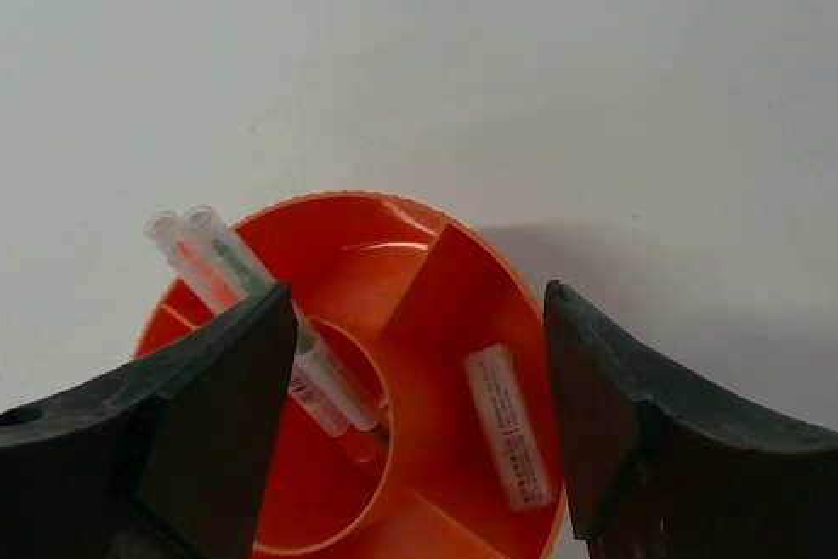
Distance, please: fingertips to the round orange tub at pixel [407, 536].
The round orange tub at pixel [407, 536] is 13.3 centimetres away.
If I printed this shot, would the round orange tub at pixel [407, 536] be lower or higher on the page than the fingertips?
In the shot, the round orange tub at pixel [407, 536] appears lower than the fingertips.
